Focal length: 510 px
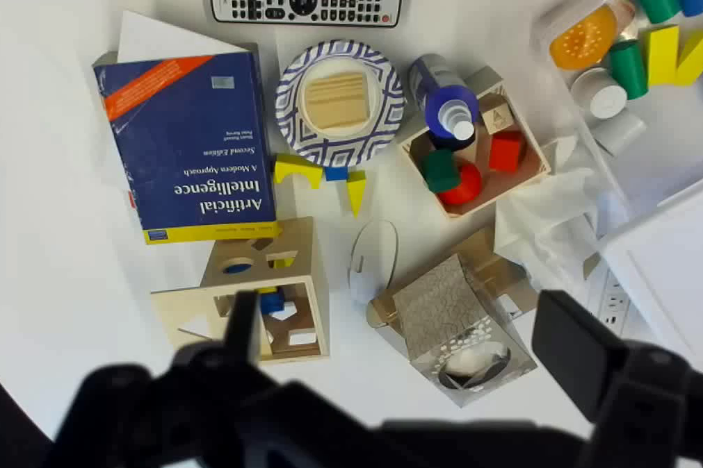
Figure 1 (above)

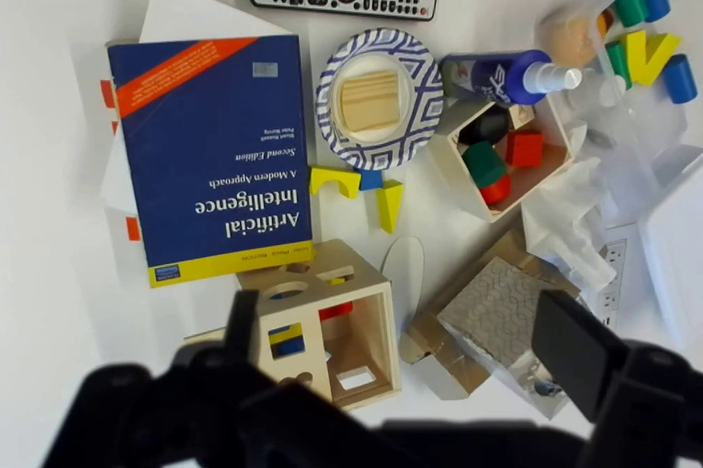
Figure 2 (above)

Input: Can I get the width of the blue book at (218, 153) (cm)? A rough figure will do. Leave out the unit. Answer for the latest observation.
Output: 18
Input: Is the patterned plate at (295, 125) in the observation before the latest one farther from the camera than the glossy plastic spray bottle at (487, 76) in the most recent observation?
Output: yes
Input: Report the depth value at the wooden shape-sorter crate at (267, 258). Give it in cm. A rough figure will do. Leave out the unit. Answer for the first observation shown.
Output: 65
